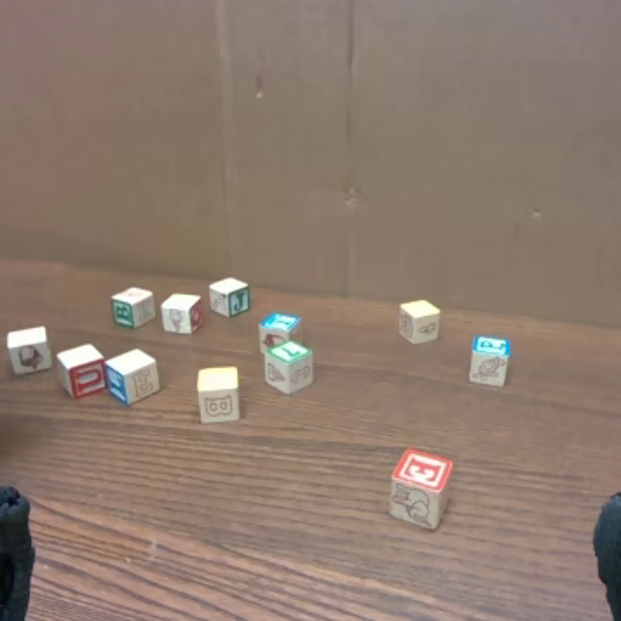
Determine if the end effector, advanced 50 centimetres along its pointing direction, would still be short of the pale wooden cube located at (423,471). (Y/N)
=> N
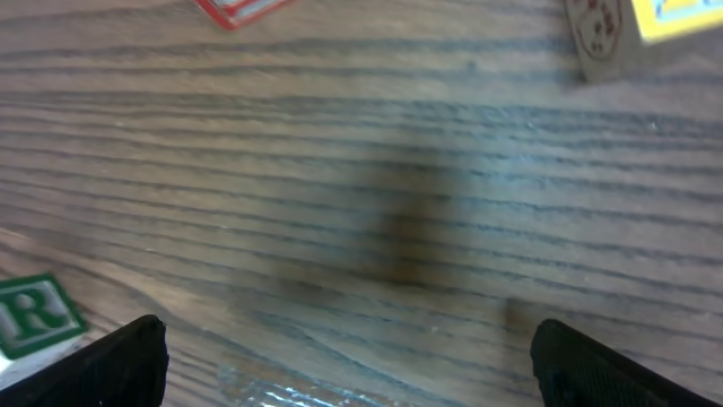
Determine if the end effector, advanced 1.1 centimetres along its pointing direction, would still be short of the cube located at (43,328). (Y/N)
=> Y
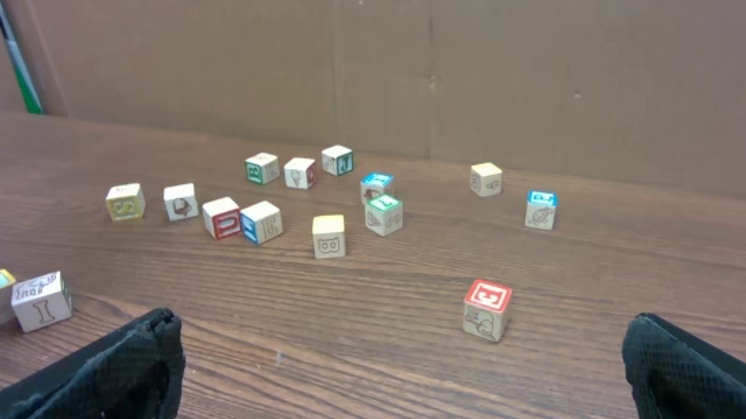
Determine if the end effector, advanced 15 centimetres along its pointing direction, would still be short of the pale wooden cube located at (40,295). (Y/N)
=> Y
